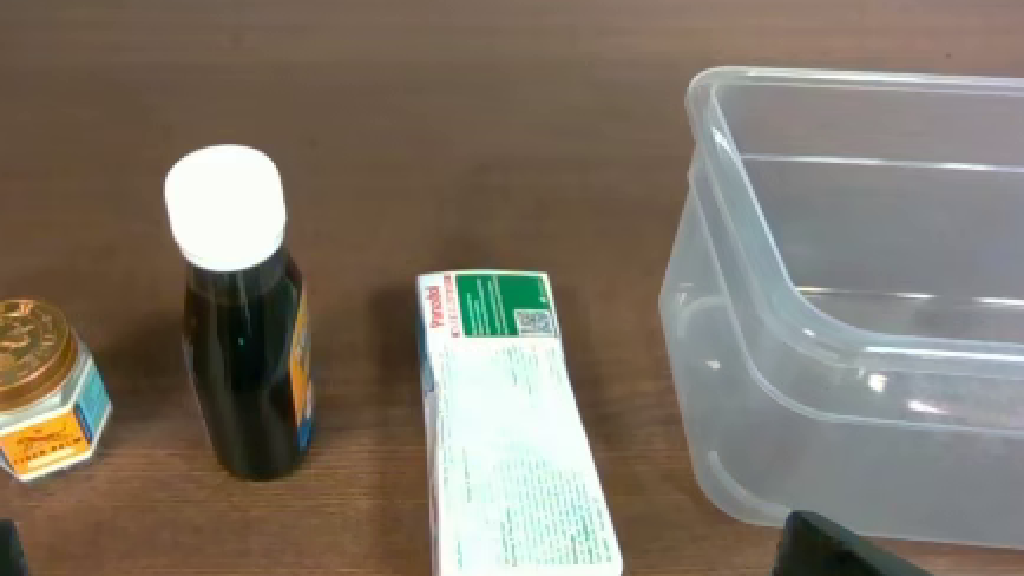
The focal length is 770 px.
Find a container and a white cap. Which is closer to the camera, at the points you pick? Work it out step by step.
Container: pixel (911, 286), depth ~ 32.3 cm
White cap: pixel (225, 192), depth ~ 19.6 cm
Depths: 19.6 < 32.3
Answer: white cap
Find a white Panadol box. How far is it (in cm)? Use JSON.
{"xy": [524, 534], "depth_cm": 21.9}
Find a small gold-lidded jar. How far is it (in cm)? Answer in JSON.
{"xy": [24, 390], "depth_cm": 22.9}
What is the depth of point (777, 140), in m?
0.284
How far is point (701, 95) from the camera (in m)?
0.268
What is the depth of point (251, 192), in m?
0.197
